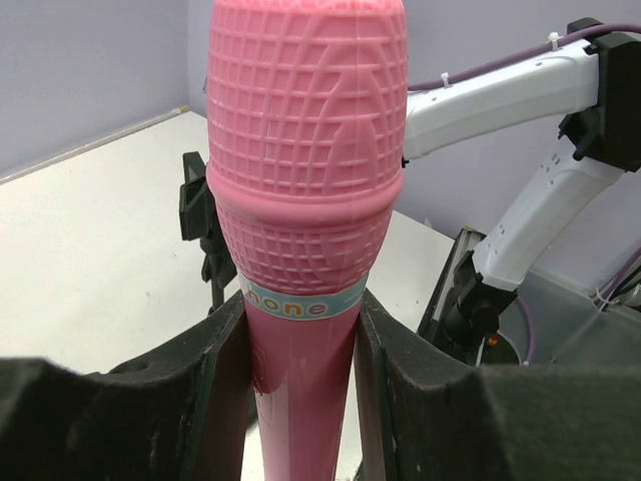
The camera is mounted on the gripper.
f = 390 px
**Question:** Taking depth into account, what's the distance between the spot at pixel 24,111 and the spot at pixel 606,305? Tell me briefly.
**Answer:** It's about 112 cm.

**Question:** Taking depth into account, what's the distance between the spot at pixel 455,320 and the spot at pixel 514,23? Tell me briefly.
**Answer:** It's about 48 cm.

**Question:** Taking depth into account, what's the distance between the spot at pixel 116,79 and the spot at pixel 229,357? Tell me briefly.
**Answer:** It's about 87 cm.

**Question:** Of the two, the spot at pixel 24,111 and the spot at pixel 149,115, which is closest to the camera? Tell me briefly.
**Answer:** The spot at pixel 24,111, I think.

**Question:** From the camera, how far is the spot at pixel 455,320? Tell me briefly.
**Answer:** Maybe 58 cm.

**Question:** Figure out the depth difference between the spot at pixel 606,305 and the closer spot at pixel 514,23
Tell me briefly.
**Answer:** 14 cm behind.

